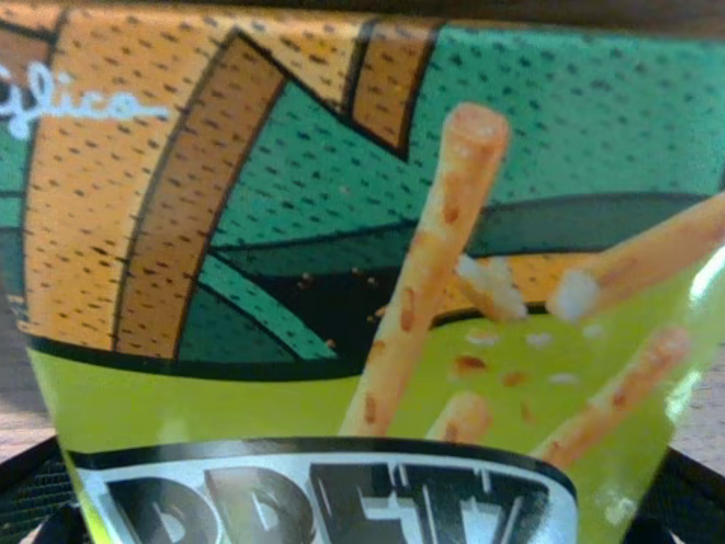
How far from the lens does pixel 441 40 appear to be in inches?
1.67

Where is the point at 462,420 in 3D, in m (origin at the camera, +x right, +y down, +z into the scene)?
(0.012, 0.017, 0.058)

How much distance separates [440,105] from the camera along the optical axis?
0.146 feet

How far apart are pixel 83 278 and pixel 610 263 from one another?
5.5 centimetres

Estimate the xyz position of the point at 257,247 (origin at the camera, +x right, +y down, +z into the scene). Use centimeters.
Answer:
(-1.1, -0.3, 5.0)

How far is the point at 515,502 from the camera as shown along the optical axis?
6.2 centimetres

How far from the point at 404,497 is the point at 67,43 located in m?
0.06

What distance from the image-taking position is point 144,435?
0.197ft

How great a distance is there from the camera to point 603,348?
0.05 meters

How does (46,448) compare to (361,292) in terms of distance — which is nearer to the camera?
(361,292)

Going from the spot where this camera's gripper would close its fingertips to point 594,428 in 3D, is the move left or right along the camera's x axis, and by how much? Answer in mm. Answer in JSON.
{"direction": "right", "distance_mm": 30}

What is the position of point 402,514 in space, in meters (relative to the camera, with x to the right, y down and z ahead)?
(0.005, 0.031, 0.063)

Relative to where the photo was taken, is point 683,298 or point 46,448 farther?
point 46,448

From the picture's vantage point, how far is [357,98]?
0.04m

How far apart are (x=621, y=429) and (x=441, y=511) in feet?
0.08

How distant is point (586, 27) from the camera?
6.3 centimetres

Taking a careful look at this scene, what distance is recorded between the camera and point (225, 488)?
0.06 m

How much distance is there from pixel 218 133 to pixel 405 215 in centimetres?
1.9

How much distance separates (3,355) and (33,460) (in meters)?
0.03

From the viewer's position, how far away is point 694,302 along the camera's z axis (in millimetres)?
52

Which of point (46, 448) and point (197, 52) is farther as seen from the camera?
point (46, 448)

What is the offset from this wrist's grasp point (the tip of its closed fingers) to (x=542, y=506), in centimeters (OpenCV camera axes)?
(2.6, -0.4, -3.2)

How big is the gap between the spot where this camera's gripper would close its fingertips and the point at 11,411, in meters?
0.07
